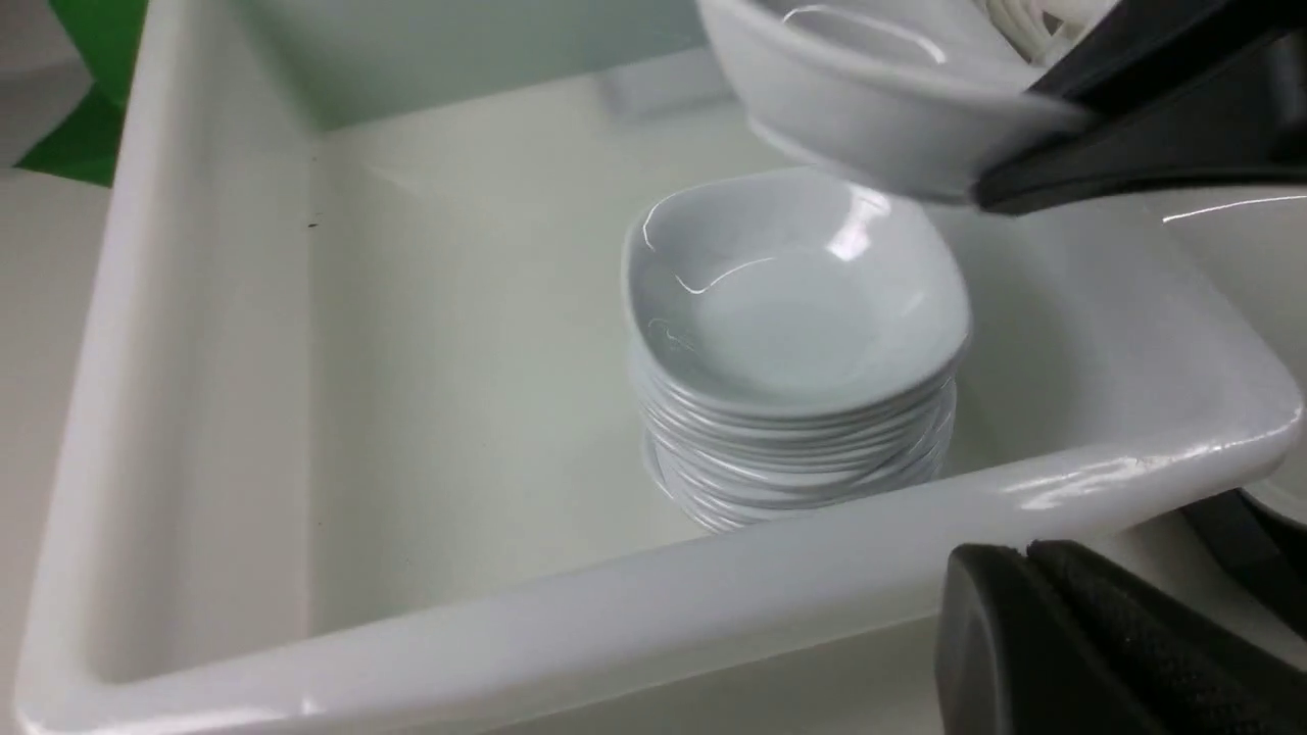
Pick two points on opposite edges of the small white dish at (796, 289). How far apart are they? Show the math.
Physical size ≈ 12.6 cm
Edge pixels: (629, 321), (956, 267)
Size in pixels = sqrt((956 - 629)^2 + (321 - 267)^2) = 331 px
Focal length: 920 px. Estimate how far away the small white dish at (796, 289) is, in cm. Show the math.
Depth = focal length * physical size / size in pixels = 920 * 12.6 / 331 = 35.0 cm
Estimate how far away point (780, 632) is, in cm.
27.7
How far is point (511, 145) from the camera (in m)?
0.639
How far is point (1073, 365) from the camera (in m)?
0.374
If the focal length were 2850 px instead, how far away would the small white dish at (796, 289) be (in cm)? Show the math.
Depth = focal length * physical size / size in pixels = 2850 * 12.6 / 331 = 108.5 cm
